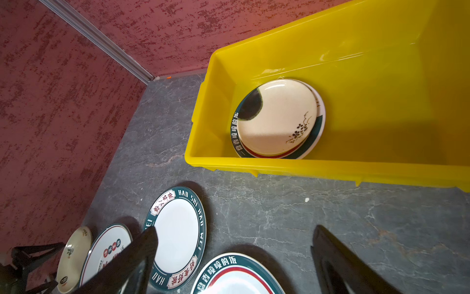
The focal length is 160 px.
<question>Can you tell me the distance from the gripper's fingers to the plate at (177, 215)? Use inches. Return JSON.</question>
<answer>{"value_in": 12.6}</answer>
<question>Relative to my gripper, is the yellow plastic bin at (381, 54) on the left or the right? Return JSON.</question>
<answer>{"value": "right"}</answer>
<question>From the tips of the fingers, how far forward along the approach axis is the yellow plastic bin at (381, 54)? Use inches. Return JSON.</question>
<answer>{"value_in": 10.1}</answer>
<question>on the wrist cam picture how far up or down is the yellow plastic bin at (381, 54) from where the fingers aim
Use inches. Return JSON. Count up as positive.</question>
<answer>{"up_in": 3.6}</answer>
